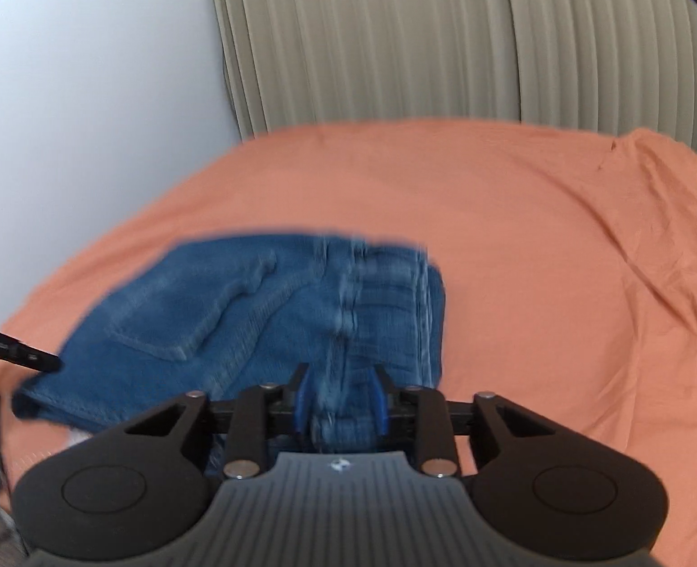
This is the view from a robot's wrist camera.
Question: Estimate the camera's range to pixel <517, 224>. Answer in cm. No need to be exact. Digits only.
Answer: 42

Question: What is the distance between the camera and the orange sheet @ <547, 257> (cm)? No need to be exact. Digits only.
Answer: 36

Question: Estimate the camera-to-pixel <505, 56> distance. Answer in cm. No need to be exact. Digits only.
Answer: 104

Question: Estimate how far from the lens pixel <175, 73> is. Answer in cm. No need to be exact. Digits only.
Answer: 106

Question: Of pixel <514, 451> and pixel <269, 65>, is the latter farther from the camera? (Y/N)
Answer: Y

